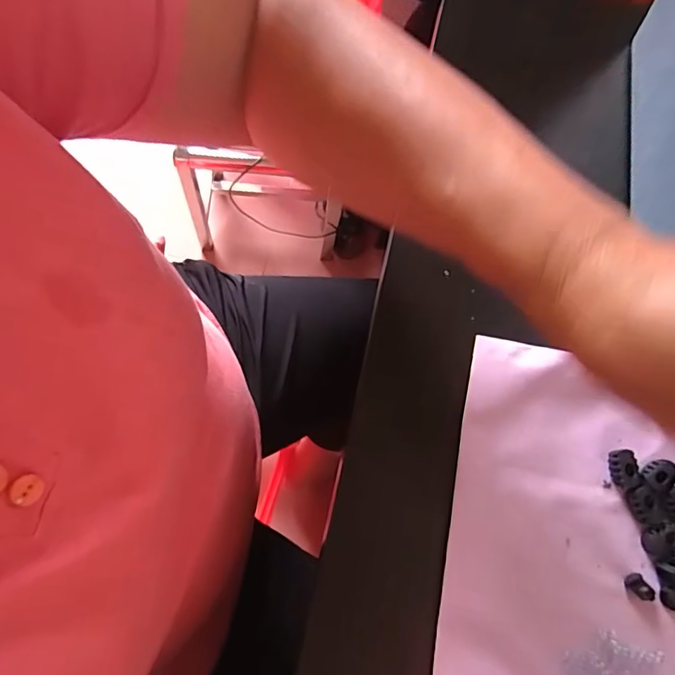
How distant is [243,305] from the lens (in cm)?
49.7

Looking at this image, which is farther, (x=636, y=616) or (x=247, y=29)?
(x=636, y=616)

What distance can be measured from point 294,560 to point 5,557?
36.6 centimetres

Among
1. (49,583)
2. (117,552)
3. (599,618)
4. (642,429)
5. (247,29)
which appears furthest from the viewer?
(642,429)

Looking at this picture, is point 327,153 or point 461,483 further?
point 461,483

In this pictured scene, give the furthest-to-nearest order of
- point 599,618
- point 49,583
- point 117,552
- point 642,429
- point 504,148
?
point 642,429 > point 599,618 > point 504,148 > point 117,552 > point 49,583

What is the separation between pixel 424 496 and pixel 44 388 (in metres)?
0.226

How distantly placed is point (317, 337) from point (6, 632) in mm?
433

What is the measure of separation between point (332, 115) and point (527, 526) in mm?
250

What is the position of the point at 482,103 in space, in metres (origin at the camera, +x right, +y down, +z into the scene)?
(0.061, -0.099, 0.228)

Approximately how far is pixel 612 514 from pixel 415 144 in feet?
0.795

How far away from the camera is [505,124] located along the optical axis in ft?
0.730

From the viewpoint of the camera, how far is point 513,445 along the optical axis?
0.987ft

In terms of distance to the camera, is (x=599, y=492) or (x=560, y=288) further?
(x=599, y=492)

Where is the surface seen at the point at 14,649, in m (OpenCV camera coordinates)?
(-0.114, 0.111, 0.148)

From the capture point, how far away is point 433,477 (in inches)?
11.84

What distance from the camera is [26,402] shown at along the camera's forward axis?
0.167m

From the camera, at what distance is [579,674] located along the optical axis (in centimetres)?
26.0

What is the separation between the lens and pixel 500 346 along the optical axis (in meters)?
0.320

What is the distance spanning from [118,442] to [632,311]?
0.200 m

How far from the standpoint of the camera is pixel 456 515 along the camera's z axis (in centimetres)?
28.3

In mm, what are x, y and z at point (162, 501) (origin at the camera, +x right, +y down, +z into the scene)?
(-83, 78, 210)

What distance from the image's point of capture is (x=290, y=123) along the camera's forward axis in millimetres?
261
